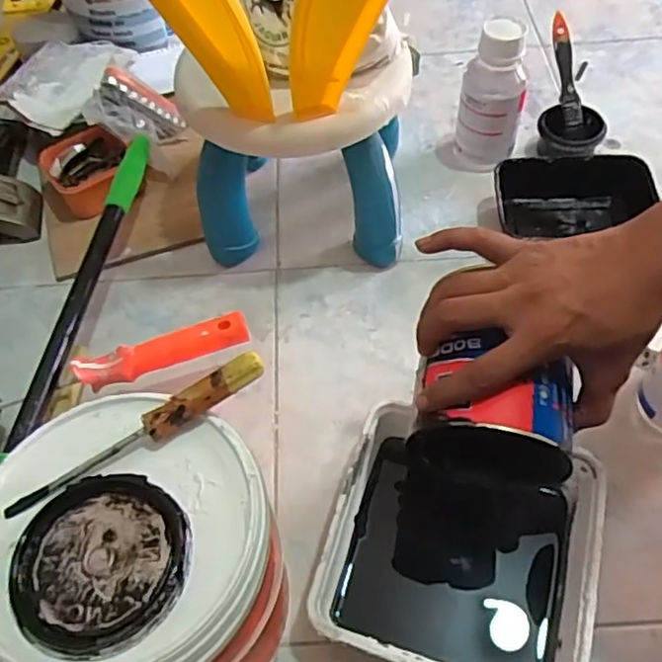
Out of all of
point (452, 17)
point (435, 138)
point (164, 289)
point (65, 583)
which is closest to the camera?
point (65, 583)

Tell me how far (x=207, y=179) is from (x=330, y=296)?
17.9 cm

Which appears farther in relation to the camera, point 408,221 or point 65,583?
point 408,221

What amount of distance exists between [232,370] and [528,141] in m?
0.60

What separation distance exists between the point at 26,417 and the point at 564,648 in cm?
46.3

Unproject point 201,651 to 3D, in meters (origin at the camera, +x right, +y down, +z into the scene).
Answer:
(-0.072, 0.177, 0.360)

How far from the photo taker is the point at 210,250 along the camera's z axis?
72.4 cm

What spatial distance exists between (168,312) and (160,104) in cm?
30.0

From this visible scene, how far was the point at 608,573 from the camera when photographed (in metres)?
0.54

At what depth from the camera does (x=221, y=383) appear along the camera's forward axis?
16.43 inches

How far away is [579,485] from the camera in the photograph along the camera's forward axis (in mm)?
540

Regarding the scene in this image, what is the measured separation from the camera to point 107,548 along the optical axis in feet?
1.25

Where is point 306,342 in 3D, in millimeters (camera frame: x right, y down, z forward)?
(-26, 12, 688)

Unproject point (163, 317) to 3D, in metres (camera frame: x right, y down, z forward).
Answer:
(-0.183, -0.015, 0.714)

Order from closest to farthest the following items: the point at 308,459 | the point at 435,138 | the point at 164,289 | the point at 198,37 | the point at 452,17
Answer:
the point at 198,37
the point at 308,459
the point at 164,289
the point at 435,138
the point at 452,17

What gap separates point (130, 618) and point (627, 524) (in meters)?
0.42

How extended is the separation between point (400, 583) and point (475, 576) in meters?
0.08

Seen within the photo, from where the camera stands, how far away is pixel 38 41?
0.91m

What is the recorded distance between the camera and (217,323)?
59.7 cm

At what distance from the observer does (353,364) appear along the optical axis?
0.67m

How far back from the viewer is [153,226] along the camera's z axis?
0.78 meters

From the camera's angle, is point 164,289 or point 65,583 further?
point 164,289

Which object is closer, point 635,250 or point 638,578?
point 635,250
